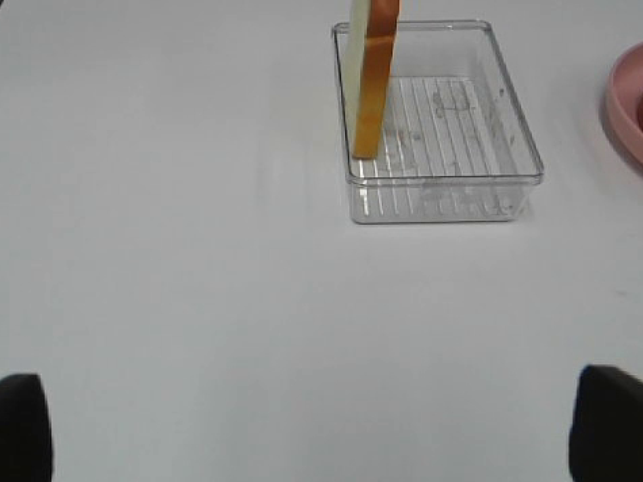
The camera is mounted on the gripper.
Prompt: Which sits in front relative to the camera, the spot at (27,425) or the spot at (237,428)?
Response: The spot at (27,425)

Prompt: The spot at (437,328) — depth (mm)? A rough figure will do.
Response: 424 millimetres

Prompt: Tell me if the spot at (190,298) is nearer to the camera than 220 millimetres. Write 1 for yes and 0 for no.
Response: 0

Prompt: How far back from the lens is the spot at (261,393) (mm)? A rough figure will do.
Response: 391 millimetres

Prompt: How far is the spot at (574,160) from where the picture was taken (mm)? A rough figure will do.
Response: 530 millimetres

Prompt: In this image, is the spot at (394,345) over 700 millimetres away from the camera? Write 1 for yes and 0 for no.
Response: 0

